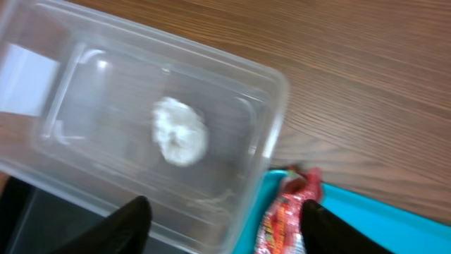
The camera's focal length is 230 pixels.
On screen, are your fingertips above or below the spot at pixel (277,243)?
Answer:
above
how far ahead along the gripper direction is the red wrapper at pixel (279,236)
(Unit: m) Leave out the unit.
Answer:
0.117
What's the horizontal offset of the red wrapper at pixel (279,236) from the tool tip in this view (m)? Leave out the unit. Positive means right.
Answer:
0.064
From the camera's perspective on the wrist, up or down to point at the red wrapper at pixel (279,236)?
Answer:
down
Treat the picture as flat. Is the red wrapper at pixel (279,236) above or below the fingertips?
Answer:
below
